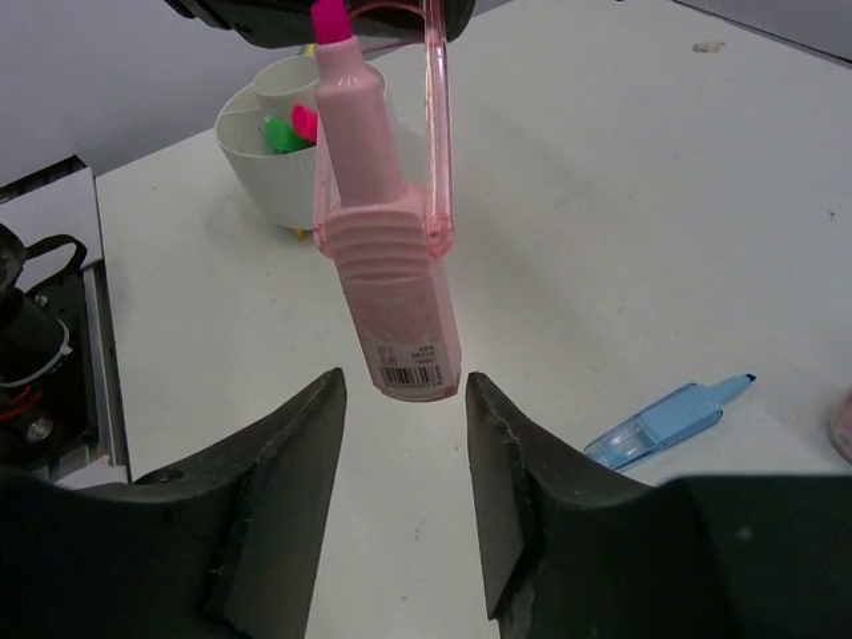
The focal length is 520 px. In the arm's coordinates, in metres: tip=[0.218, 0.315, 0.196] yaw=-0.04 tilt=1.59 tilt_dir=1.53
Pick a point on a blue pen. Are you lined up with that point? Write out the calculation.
Blue pen: at (687, 412)
Where the gripper would land if it went straight down: (404, 385)
Error right in the image ≈ 0.131 m
Error up in the image ≈ 0.073 m, after correcting for the viewing angle (in raw pixels, the point is below the landing spot)
Image right, in the arm's axes = (cos(yaw), sin(yaw)) = (cos(-0.04), sin(-0.04)) = (0.999, -0.040)
Image up, in the arm's axes = (-sin(yaw), cos(yaw)) = (0.040, 0.999)
Move = error right × image right + error up × image up = 0.131 × (0.999, -0.040) + 0.073 × (0.040, 0.999) = (0.134, 0.068) m
Target = tip + move = (0.218, 0.315) + (0.134, 0.068) = (0.352, 0.383) m
Length of the move = √(0.134² + 0.068²) = 0.150 m
Lined up (within 0.02 m)? 0.150 ≥ 0.02, so no
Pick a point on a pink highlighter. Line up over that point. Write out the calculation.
Pink highlighter: at (386, 236)
Where the gripper would land if it went straight down: (404, 385)
Error right in the image ≈ 0.009 m, after correcting for the viewing angle (in raw pixels, the point is left of the landing spot)
Error up in the image ≈ -0.010 m, after correcting for the viewing angle (in raw pixels, the point is above the landing spot)
Image right, in the arm's axes = (cos(yaw), sin(yaw)) = (cos(-0.04), sin(-0.04)) = (0.999, -0.040)
Image up, in the arm's axes = (-sin(yaw), cos(yaw)) = (0.040, 0.999)
Move = error right × image right + error up × image up = 0.009 × (0.999, -0.040) + (-0.010) × (0.040, 0.999) = (0.009, -0.010) m
Target = tip + move = (0.218, 0.315) + (0.009, -0.010) = (0.227, 0.305) m
Length of the move = √(0.009² + (-0.010)²) = 0.013 m
Lined up before the move (within 0.02 m)? 0.013 < 0.02, so yes
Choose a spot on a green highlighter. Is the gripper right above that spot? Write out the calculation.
Green highlighter: at (280, 133)
Where the gripper would land if it went straight down: (404, 385)
Error right in the image ≈ -0.114 m
Error up in the image ≈ 0.268 m
Image right, in the arm's axes = (cos(yaw), sin(yaw)) = (cos(-0.04), sin(-0.04)) = (0.999, -0.040)
Image up, in the arm's axes = (-sin(yaw), cos(yaw)) = (0.040, 0.999)
Move = error right × image right + error up × image up = -0.114 × (0.999, -0.040) + 0.268 × (0.040, 0.999) = (-0.103, 0.272) m
Target = tip + move = (0.218, 0.315) + (-0.103, 0.272) = (0.115, 0.587) m
Length of the move = √((-0.103)² + 0.272²) = 0.291 m
Lined up (within 0.02 m)? 0.291 ≥ 0.02, so no
